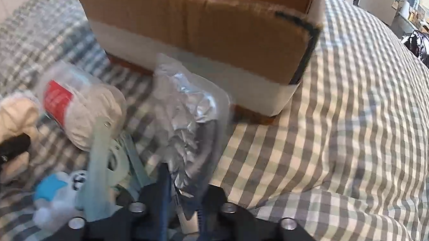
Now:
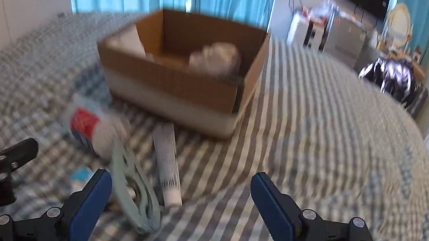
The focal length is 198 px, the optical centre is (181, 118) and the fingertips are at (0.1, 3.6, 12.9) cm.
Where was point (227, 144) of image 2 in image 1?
[274, 127]
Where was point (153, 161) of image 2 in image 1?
[161, 155]
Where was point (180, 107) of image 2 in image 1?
[199, 68]
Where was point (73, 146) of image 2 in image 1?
[54, 133]
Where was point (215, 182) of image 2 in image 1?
[255, 189]
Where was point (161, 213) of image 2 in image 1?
out of view
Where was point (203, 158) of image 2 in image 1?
[238, 150]
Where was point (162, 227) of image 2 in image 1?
out of view
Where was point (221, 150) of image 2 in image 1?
[266, 137]
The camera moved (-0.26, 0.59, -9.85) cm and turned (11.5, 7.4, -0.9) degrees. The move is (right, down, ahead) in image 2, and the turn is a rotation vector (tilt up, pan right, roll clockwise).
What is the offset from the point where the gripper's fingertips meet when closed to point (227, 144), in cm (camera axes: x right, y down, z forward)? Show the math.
Same point in image 1: (274, 127)
Lens distortion: small
Without the rotation = (274, 127) rotated by (-11.5, -7.4, 0.9) degrees = (246, 168)
Shift in y = 168 − 144 = 24 px
Pixels from centre = 168 − 118 = 50 px
Depth = (focal length × move down − pixels from centre × move ahead) ÷ shift = (198 × 0.59 − 50 × (-9.85)) ÷ 24 = (116.82 − (-492.5)) ÷ 24 = 609.32 ÷ 24 = 25.4 cm
Right of the camera ≈ 6.1 cm
Down from the camera ≈ 3.4 cm
Offset = (right, down, depth) − fingertips = (6.1, 3.4, 25.4) − (0.1, 3.6, 12.9) = (6.0, -0.2, 12.5) cm
Between the fingers? no
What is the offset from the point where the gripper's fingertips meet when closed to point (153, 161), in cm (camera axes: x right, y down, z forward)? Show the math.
Same point in image 1: (161, 155)
Lens distortion: small
Without the rotation = (161, 155) rotated by (-11.5, -7.4, 0.9) degrees = (132, 199)
Shift in y = 199 − 161 = 38 px
Pixels from centre = 199 − 118 = 81 px
Depth = (focal length × move down − pixels from centre × move ahead) ÷ shift = (198 × 0.59 − 81 × (-9.85)) ÷ 38 = (116.82 − (-797.85)) ÷ 38 = 914.67 ÷ 38 = 24.1 cm
Right of the camera ≈ -3.4 cm
Down from the camera ≈ 5.4 cm
Offset = (right, down, depth) − fingertips = (-3.4, 5.4, 24.1) − (0.1, 3.6, 12.9) = (-3.5, 1.8, 11.2) cm
Between the fingers? no
